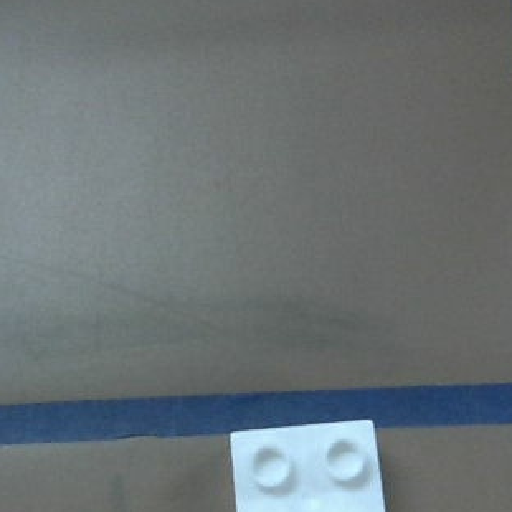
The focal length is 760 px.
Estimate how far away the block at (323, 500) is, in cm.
16.3
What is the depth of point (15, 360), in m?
0.20
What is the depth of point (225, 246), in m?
0.20
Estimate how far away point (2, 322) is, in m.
0.20
